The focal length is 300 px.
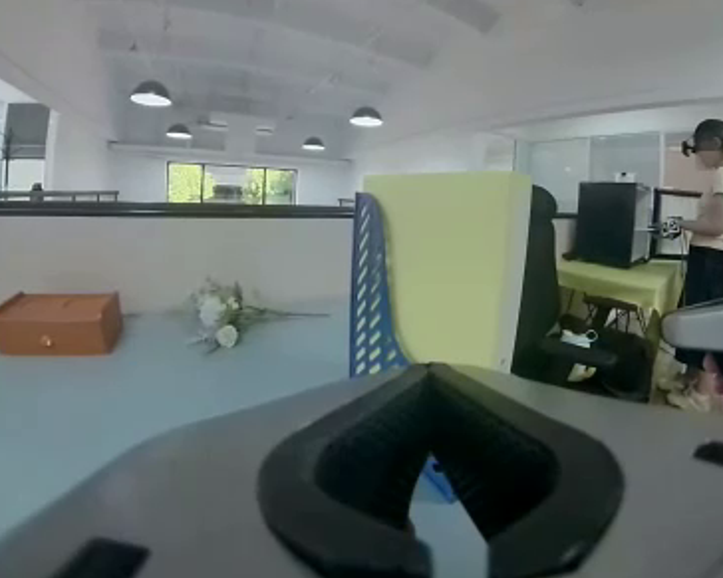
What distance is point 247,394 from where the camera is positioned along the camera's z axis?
48.0cm

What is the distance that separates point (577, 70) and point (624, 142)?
1546 millimetres

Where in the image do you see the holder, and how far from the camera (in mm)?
(370, 292), 394 mm

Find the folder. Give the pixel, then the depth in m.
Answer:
(449, 263), 0.275 m

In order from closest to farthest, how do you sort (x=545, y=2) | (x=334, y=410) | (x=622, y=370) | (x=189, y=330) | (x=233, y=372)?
(x=334, y=410)
(x=233, y=372)
(x=189, y=330)
(x=622, y=370)
(x=545, y=2)

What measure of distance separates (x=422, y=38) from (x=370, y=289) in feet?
14.795

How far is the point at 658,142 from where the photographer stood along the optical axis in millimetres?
2407

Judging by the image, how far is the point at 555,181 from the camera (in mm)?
3714

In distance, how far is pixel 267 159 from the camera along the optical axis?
5583 millimetres

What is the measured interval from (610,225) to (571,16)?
113.53 inches

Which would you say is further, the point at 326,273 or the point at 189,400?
the point at 326,273

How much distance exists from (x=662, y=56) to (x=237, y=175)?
22.083ft

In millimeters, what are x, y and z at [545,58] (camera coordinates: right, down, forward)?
(2049, -2588, 2328)

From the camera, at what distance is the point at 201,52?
3473 mm

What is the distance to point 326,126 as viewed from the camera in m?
5.478

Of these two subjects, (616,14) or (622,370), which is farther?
(616,14)

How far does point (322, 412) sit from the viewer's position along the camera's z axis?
0.294ft

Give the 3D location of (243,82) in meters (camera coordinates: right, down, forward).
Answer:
(-2.279, -3.482, 4.472)

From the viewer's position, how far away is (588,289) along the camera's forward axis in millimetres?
1194
